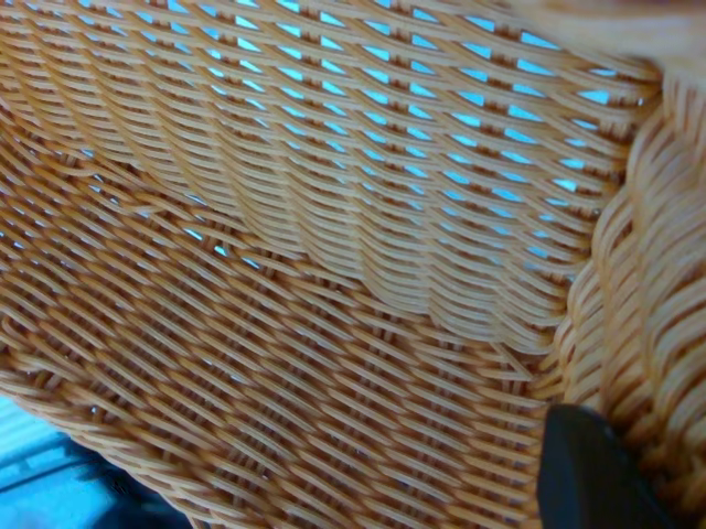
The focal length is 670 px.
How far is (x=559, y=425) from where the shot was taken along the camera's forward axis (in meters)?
0.115

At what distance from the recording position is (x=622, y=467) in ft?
0.335

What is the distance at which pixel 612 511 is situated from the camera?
0.089 meters

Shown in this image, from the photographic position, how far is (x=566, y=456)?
106 millimetres
